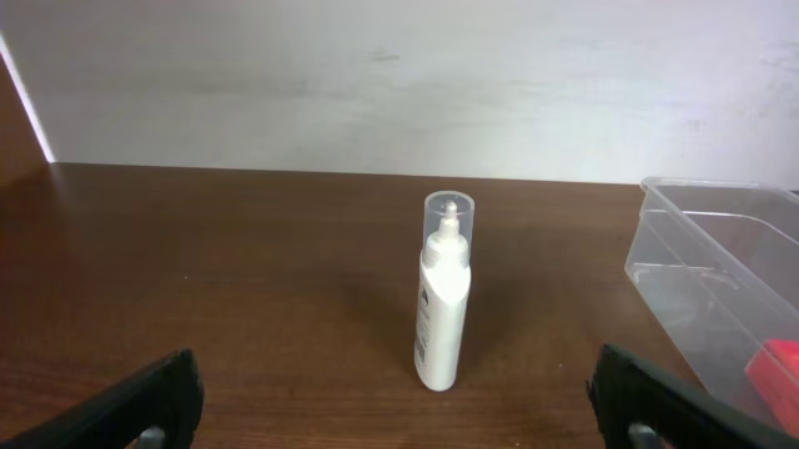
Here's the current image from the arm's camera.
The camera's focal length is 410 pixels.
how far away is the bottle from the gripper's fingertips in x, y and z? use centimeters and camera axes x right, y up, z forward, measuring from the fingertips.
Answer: (2.7, 0.6, 15.0)
